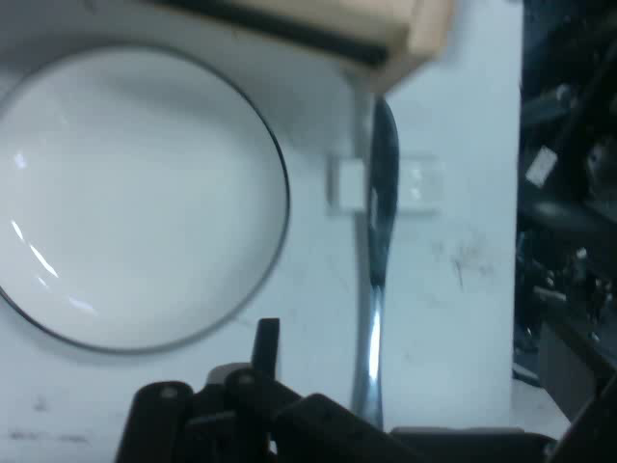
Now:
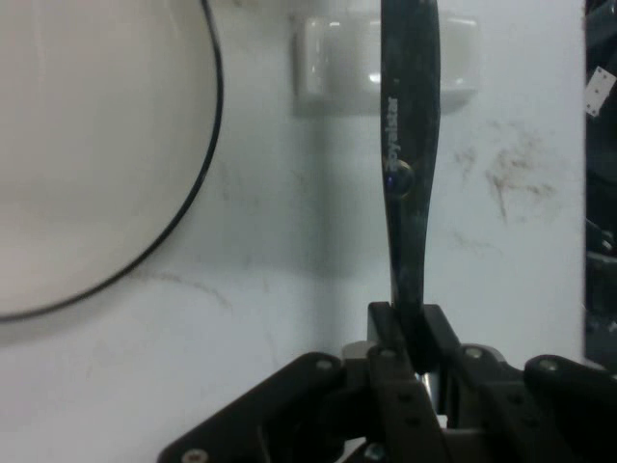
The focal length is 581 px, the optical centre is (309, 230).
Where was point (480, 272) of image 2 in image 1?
[445, 321]
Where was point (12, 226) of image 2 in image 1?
[146, 285]
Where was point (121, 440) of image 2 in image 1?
hidden
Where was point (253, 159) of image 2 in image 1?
[300, 244]
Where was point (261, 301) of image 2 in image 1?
[302, 337]
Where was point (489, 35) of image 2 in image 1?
[455, 169]
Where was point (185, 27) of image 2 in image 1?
[264, 163]
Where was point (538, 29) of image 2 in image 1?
[487, 166]
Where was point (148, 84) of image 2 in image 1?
[238, 196]
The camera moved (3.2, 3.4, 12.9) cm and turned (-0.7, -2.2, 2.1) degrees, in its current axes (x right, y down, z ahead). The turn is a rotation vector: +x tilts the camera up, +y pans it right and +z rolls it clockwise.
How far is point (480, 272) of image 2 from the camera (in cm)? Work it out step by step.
Same point in image 1: (445, 321)
Lens distortion: small
Without the rotation = (445, 321) rotated by (0.7, 2.2, -2.1) degrees = (472, 309)
Parallax in y = 309 - 272 = 37 px
Pixels from centre = 309 - 230 = 79 px
Depth = (focal length * move down - pixels from centre * move ahead) / parallax = (581 * 3.4 - 79 * 12.9) / 37 = (1975.4 - 1019.1) / 37 = 956.3 / 37 = 25.8 cm
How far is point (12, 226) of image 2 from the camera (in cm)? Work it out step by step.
Same point in image 1: (146, 285)
Lens distortion: small
Without the rotation = (146, 285) rotated by (0.7, 2.2, -2.1) degrees = (172, 283)
Parallax in x = 172 - 12 = 160 px
Pixels from centre = 172 - 309 = -137 px
Depth = (focal length * move right - pixels from centre * move ahead) / parallax = (581 * 3.2 - (-137) * 12.9) / 160 = (1859.2 - (-1767.3)) / 160 = 3626.5 / 160 = 22.7 cm
